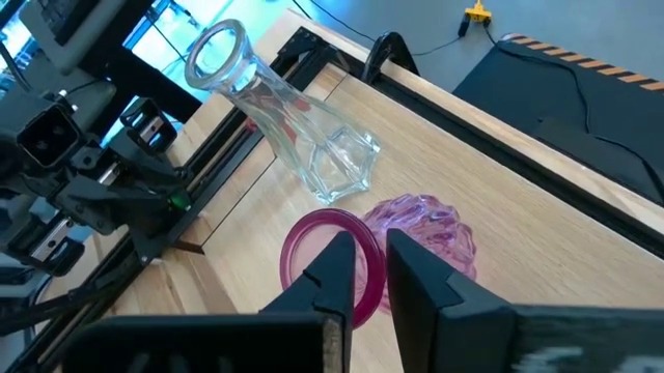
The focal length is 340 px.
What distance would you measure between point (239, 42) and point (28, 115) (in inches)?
9.56

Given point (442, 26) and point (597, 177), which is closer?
point (597, 177)

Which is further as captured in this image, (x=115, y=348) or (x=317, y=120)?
(x=317, y=120)

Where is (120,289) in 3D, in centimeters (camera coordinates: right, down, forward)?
(-35.7, 16.8, 54.6)

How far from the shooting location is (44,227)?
0.926 feet

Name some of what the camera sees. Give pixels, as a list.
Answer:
- clear vase [291, 114]

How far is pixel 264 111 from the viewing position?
18.1cm

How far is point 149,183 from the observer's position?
0.338m

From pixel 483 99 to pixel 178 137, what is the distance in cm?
108.1

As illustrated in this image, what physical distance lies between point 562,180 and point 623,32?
4.071 feet

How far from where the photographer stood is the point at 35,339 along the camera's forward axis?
0.575 metres

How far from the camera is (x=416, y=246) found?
3.58 inches

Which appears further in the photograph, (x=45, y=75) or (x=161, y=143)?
(x=45, y=75)

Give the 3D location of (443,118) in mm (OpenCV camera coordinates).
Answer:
(119, -78, 380)

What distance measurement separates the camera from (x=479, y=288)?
0.067m

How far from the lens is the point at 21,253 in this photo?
26.8cm

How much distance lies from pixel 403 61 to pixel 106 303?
60.3 cm

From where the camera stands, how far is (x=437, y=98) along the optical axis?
15.72 inches
